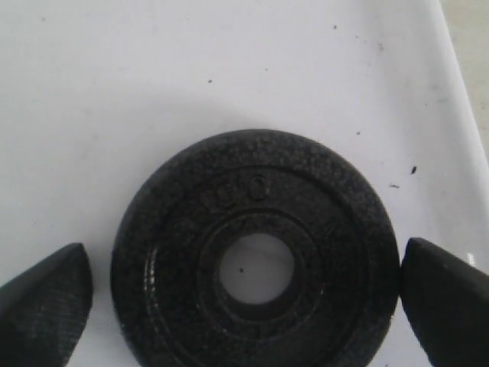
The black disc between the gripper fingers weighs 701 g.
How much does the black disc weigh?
701 g
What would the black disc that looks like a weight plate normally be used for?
A weight plate is normally used to add weight to a barbell or dumbbell.
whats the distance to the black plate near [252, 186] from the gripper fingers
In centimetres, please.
2.9 cm.
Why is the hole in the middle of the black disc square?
It isn't square; the hole is round.
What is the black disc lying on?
On a white, speckled surface
